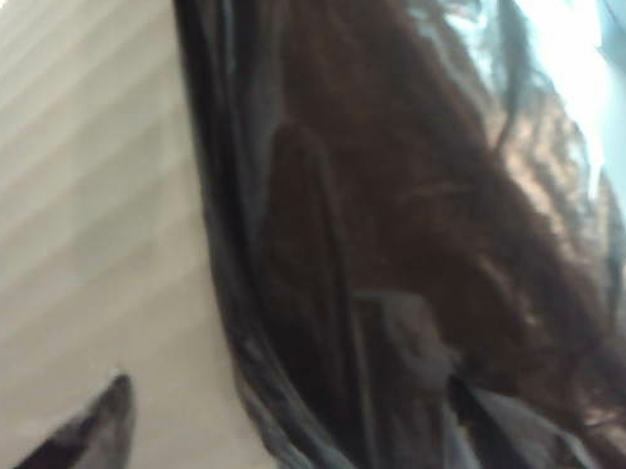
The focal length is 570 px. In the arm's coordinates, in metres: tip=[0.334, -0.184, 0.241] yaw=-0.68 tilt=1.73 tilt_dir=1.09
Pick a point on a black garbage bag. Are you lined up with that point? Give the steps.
Black garbage bag: at (427, 284)
Spot straight below the gripper: (285, 397)
Gap right in the picture ~ -0.001 m
Gap up in the picture ~ 0.002 m
Picture right, in the arm's axes = (cos(yaw), sin(yaw)) = (cos(-0.68), sin(-0.68)) = (0.778, -0.629)
Picture up, in the arm's axes = (-sin(yaw), cos(yaw)) = (0.629, 0.778)
Move = gap right * picture right + gap up * picture up = -0.001 * (0.778, -0.629) + 0.002 * (0.629, 0.778) = (0.000, 0.002) m
New position = tip + move = (0.334, -0.184) + (0.000, 0.002) = (0.334, -0.182) m
Length of the move = sqrt(0.000**2 + 0.002**2) = 0.002 m
Lined up (within 0.02 m)? 0.002 < 0.02, so yes
